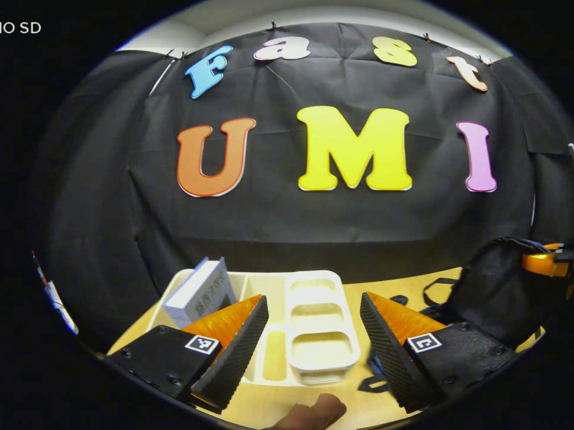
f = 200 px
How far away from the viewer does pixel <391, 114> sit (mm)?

420 millimetres

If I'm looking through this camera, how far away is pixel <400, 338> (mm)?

63 millimetres

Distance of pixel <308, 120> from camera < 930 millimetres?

Yes

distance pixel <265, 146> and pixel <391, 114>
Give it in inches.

15.5 inches

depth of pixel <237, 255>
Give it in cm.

58.4 centimetres

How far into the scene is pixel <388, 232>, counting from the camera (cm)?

48.8 centimetres

